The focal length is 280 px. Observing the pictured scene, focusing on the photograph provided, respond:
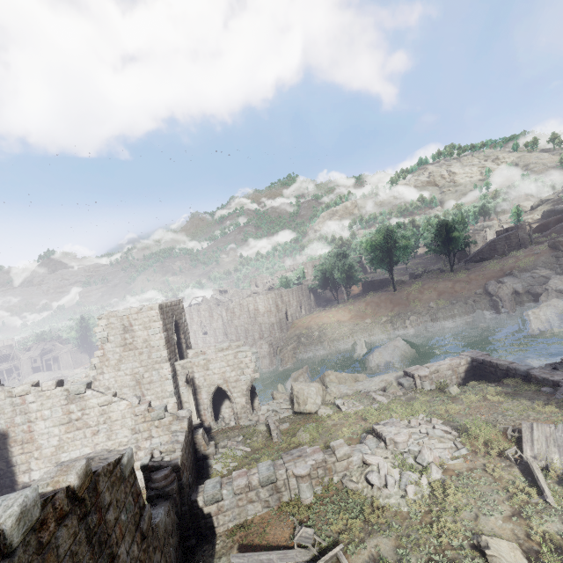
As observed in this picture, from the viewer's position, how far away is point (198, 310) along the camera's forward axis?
5416 centimetres

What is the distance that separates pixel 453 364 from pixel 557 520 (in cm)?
1168

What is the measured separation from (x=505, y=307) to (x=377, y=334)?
17.6 m

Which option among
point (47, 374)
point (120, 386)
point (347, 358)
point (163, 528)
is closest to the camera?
point (163, 528)

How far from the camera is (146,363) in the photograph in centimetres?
1977

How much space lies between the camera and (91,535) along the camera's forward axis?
5.20 m

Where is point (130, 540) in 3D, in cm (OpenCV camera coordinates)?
(-355, 610, 663)

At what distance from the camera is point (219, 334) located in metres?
52.4

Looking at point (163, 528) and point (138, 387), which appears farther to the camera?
point (138, 387)

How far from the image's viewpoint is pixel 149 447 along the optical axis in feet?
38.1

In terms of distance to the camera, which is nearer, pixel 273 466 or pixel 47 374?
pixel 273 466

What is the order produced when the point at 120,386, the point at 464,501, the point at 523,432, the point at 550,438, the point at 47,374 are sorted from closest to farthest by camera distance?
the point at 464,501 < the point at 550,438 < the point at 523,432 < the point at 120,386 < the point at 47,374

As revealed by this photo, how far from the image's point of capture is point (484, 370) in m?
19.2

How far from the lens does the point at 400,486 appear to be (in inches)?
425

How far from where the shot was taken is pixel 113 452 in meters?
7.11

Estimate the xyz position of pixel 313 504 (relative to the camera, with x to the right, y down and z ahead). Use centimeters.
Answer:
(131, 907, 1145)

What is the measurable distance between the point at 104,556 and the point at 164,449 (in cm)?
663

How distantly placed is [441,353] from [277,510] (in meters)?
28.3

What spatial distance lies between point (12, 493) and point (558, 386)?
21.3 meters

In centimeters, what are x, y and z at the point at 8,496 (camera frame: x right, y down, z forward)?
(-378, 298, 390)

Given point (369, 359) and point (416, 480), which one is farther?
point (369, 359)

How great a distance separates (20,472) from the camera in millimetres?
14031

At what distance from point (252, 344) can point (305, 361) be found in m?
12.9
